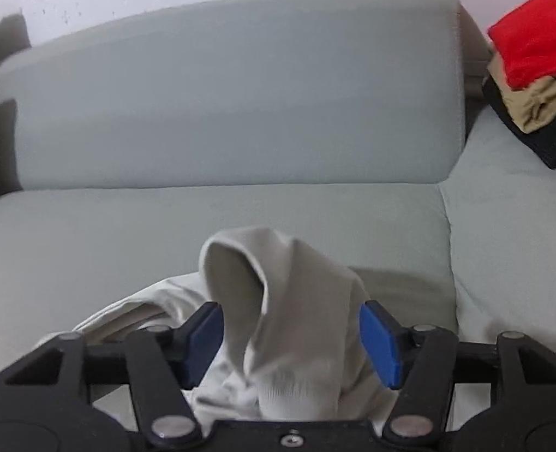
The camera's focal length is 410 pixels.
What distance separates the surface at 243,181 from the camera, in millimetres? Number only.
549
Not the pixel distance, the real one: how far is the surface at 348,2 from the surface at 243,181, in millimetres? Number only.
276
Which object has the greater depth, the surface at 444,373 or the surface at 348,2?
surface at 348,2
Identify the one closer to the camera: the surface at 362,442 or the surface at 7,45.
surface at 362,442
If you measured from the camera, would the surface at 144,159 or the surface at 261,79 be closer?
surface at 261,79
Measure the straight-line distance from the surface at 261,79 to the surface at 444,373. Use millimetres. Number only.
489
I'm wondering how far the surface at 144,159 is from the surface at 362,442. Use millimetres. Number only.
587
